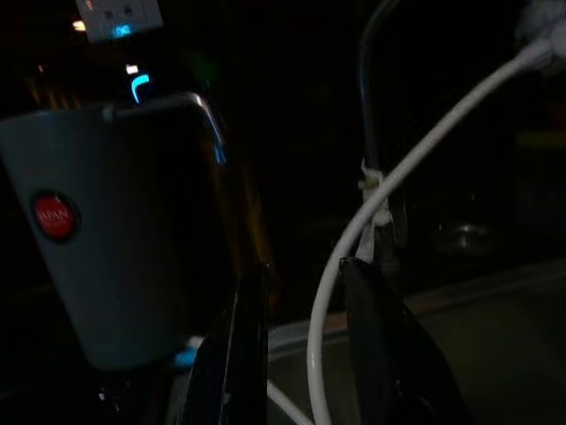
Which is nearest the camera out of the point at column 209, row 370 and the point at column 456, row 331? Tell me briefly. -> the point at column 209, row 370
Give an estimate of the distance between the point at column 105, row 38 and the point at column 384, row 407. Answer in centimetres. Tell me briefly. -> 47.2 centimeters or so.
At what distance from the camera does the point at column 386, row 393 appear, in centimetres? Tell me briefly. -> 6.9 centimeters or so.
